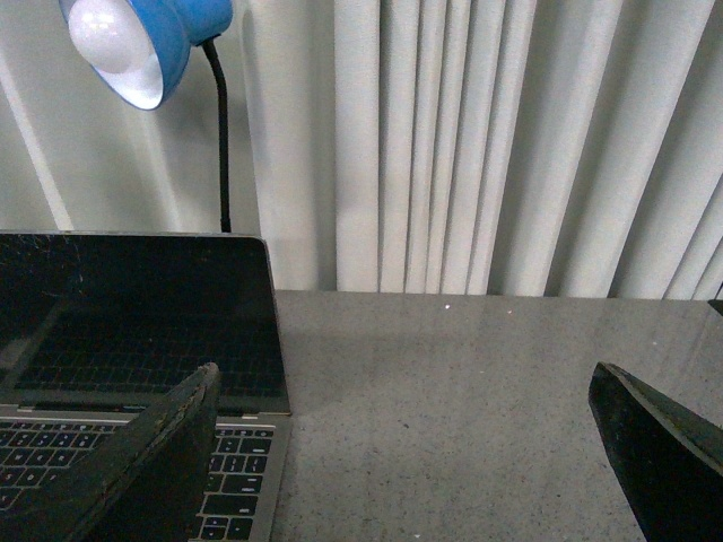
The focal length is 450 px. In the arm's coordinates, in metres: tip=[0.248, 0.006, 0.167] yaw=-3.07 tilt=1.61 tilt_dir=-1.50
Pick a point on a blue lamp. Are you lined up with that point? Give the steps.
Blue lamp: at (148, 38)
Spot straight below the gripper: below the picture
Error right in the picture ≈ -0.175 m
Error up in the picture ≈ 0.313 m
Picture right, in the arm's axes = (cos(yaw), sin(yaw)) = (cos(-3.07), sin(-3.07)) = (-0.997, -0.072)
Picture up, in the arm's axes = (-sin(yaw), cos(yaw)) = (0.072, -0.997)
Move = error right × picture right + error up × picture up = -0.175 × (-0.997, -0.072) + 0.313 × (0.072, -0.997) = (0.197, -0.299) m
Goal = tip + move = (0.248, 0.006) + (0.197, -0.299) = (0.445, -0.293) m
Length of the move = √(0.197² + (-0.299)²) = 0.358 m
Lined up (within 0.02 m)? 0.358 ≥ 0.02, so no
